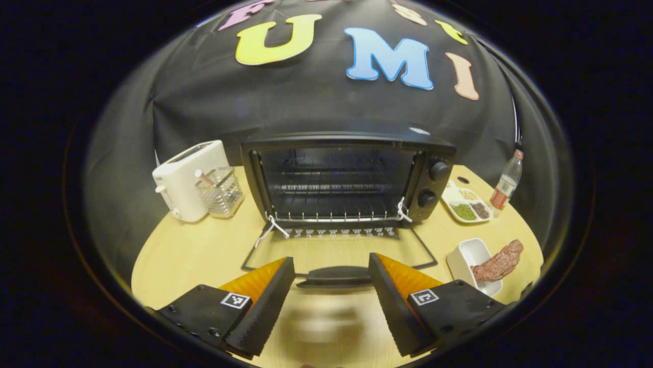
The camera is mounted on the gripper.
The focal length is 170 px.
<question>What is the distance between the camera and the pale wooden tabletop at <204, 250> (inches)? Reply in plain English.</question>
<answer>The z-distance from the camera to the pale wooden tabletop at <204, 250> is 10.0 in.</answer>
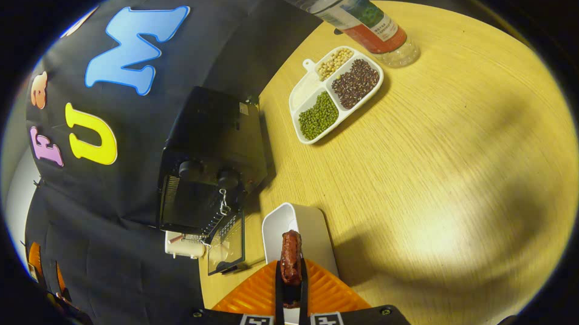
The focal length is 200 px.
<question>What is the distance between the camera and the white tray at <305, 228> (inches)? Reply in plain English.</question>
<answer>The z-distance from the camera to the white tray at <305, 228> is 7.2 in.</answer>
